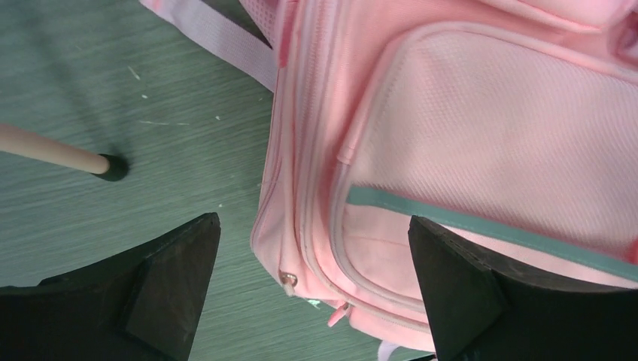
Prompt: what is distance between pixel (224,308) and pixel (327,122)
I need it in centimeters.
Response: 23.1

Prompt: Would you say pixel (130,308) sits under 20 cm away from the camera?
Response: Yes

Prompt: Does pixel (327,122) lie farther from the camera than pixel (224,308)?
Response: No

Prompt: Checking: how far is pixel (165,180) from my camera right now (centimeters)?
Response: 26.6

Prompt: How far off is pixel (375,153) from whoever took this picture (centimeters)?
Response: 15.9

Prompt: How far is pixel (582,121) from where the picture was taken (centimeters)?
Response: 15.8

